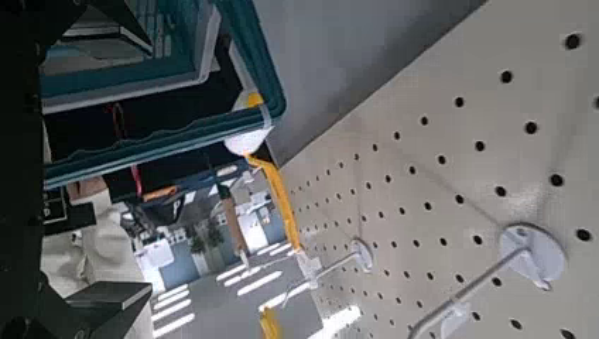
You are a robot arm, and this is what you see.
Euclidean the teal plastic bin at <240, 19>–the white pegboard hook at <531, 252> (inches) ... 8.8
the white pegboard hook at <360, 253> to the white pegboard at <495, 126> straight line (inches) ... 7.8
